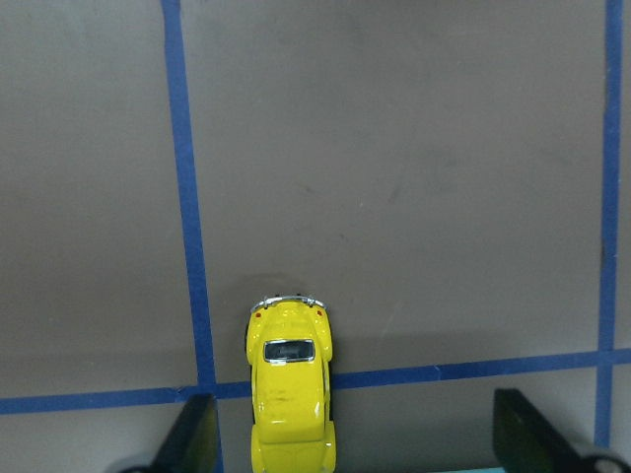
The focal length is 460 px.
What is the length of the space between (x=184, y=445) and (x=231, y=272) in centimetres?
15.1

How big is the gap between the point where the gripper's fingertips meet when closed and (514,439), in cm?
5.3

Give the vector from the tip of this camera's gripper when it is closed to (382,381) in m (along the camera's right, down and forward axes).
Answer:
(0.026, 0.029, 0.114)

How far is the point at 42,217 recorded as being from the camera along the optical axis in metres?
0.251

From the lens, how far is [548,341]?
0.898 ft

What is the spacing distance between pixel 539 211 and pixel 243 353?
0.191 m

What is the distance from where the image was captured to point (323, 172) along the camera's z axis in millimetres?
254

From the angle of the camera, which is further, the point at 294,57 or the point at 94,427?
the point at 94,427

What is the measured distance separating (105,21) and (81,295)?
0.150m

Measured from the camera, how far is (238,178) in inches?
9.95

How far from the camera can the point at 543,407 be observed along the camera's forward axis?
27.9cm

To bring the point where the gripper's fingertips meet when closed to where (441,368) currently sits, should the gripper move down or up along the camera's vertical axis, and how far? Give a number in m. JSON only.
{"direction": "down", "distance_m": 0.021}

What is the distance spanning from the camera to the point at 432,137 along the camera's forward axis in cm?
25.4

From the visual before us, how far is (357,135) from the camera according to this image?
252 millimetres

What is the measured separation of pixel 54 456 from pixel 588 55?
38.5 centimetres

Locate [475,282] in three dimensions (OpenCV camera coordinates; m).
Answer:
(0.090, 0.029, 0.267)

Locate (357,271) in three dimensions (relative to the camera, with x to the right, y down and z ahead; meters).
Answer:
(0.021, 0.022, 0.264)

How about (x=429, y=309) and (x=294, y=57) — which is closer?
(x=294, y=57)

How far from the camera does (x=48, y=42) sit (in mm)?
239

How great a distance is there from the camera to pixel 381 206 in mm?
258

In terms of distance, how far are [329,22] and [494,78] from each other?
95 mm

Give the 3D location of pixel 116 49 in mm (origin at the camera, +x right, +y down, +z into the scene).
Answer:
(-108, -97, 241)

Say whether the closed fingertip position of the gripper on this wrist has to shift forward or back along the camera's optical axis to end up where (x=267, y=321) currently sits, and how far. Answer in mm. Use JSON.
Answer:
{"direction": "forward", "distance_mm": 86}

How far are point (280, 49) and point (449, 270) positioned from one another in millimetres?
155
